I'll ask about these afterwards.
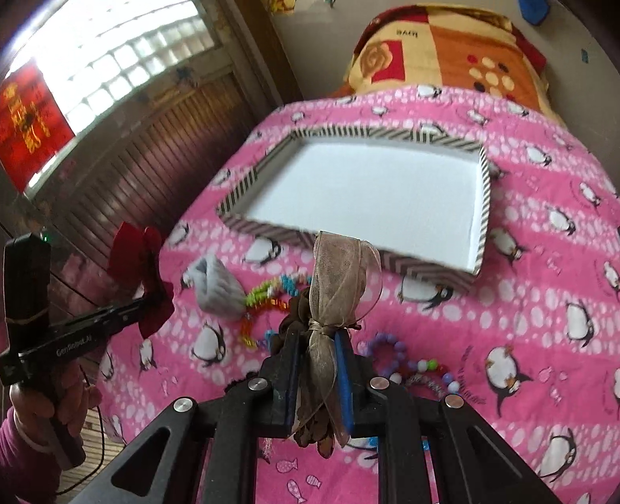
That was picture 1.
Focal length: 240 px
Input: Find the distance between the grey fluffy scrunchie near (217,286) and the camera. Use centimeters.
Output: around 23.1 cm
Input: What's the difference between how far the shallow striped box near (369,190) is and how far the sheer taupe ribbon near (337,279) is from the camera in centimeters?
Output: around 18.3 cm
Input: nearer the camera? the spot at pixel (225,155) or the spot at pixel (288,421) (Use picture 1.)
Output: the spot at pixel (288,421)
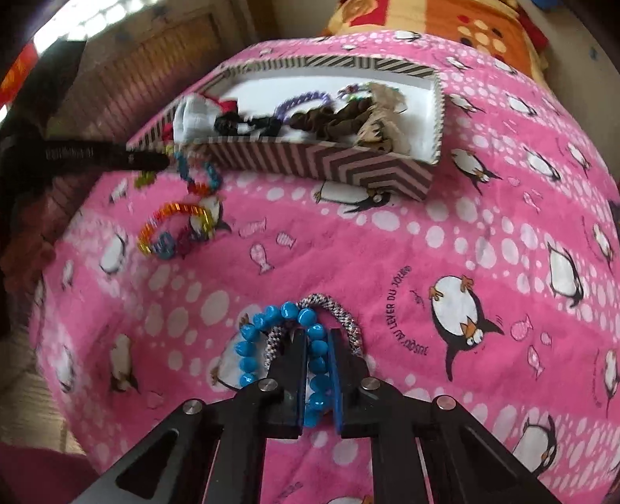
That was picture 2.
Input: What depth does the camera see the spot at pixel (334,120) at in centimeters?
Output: around 18.9 cm
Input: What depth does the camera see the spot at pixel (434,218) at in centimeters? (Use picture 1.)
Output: around 24.9 cm
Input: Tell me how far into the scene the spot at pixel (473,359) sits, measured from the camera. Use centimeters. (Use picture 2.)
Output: around 10.2 cm
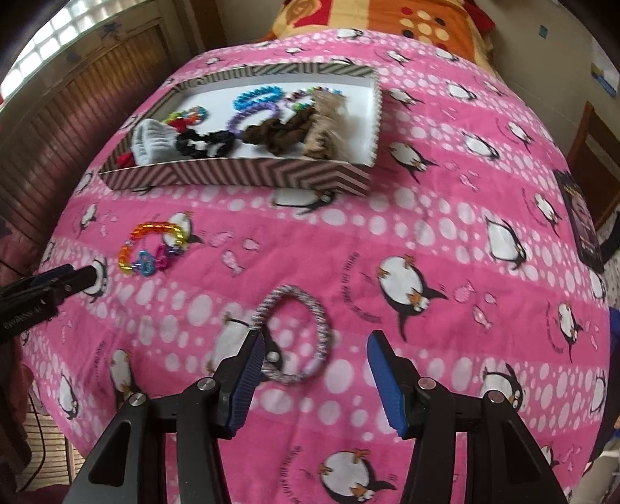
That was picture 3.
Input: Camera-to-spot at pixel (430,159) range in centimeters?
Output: around 21.7 cm
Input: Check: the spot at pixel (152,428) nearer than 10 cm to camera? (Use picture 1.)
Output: yes
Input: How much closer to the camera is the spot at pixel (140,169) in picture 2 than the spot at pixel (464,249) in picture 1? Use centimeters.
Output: 6.6 cm
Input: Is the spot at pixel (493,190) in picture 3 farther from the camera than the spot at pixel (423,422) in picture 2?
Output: yes
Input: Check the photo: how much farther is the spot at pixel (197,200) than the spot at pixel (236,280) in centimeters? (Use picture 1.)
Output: around 16.4 cm
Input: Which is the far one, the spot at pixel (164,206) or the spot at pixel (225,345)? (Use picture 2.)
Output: the spot at pixel (164,206)
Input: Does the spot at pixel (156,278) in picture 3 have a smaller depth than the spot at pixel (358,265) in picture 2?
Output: no
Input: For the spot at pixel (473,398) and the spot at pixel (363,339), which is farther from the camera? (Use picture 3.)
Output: the spot at pixel (363,339)
